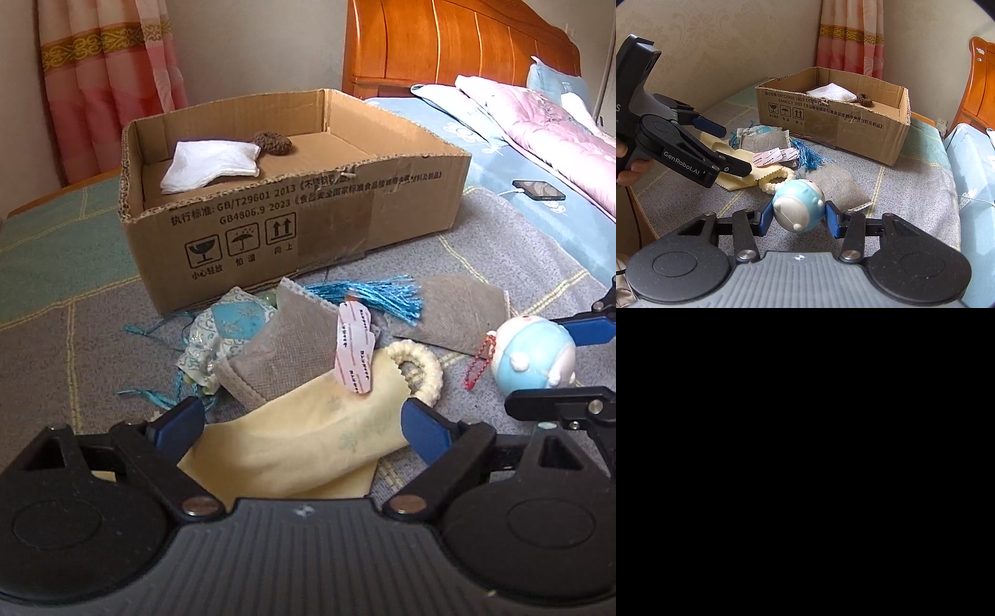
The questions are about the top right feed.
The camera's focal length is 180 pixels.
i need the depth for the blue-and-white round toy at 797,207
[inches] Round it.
5 inches
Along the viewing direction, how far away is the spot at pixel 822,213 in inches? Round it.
5 inches
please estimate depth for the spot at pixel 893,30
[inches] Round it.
31 inches
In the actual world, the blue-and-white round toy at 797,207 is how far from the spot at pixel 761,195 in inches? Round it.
4 inches
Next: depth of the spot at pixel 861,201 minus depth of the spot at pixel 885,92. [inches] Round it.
-8 inches
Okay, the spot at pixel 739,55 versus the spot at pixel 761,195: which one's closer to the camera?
the spot at pixel 761,195
